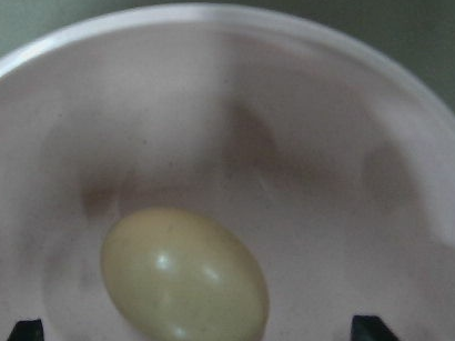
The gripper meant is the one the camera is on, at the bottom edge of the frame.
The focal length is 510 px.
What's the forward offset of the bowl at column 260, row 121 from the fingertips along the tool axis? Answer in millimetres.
Around 11 mm forward.
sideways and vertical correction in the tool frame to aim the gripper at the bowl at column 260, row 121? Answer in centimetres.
It's 2.1 cm right and 6.5 cm up in the gripper's frame.
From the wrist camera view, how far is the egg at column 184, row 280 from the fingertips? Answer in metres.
0.020 m.
